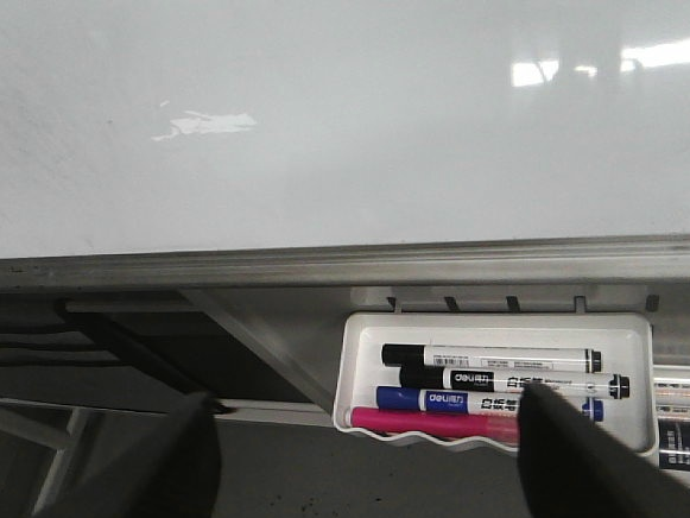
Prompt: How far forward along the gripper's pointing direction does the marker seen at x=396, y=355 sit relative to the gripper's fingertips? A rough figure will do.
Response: 27 cm

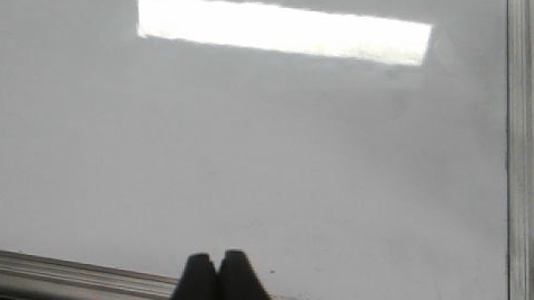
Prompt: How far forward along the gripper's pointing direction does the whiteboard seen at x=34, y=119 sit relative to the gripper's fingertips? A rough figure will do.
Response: 19 cm

